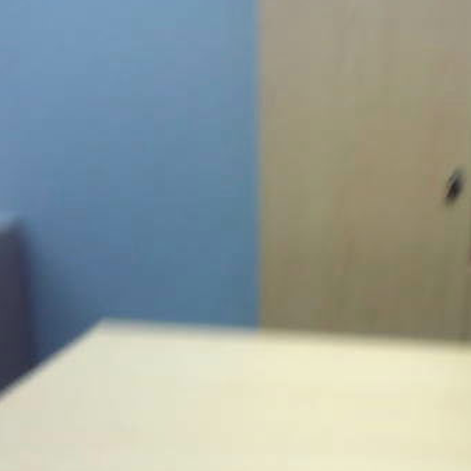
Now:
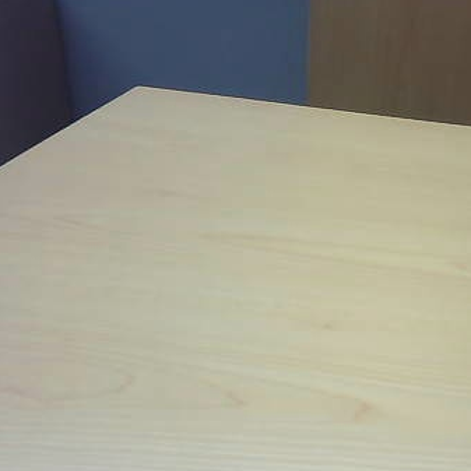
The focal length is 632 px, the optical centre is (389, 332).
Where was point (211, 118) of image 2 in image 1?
[172, 360]
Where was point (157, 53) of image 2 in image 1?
[117, 280]
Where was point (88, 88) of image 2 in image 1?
[48, 314]
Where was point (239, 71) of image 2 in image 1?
[195, 291]
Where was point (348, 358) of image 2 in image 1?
out of view
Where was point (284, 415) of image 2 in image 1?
out of view
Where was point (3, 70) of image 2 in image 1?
out of view
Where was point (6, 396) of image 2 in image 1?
out of view
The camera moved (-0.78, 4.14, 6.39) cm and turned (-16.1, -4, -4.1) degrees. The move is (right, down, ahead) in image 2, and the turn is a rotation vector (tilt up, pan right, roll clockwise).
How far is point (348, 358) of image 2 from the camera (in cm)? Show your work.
Same point in image 1: out of view, so can't triangulate
Depth ≈ 38.7 cm
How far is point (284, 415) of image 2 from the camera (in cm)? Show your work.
Same point in image 1: out of view, so can't triangulate
Depth ≈ 33.8 cm
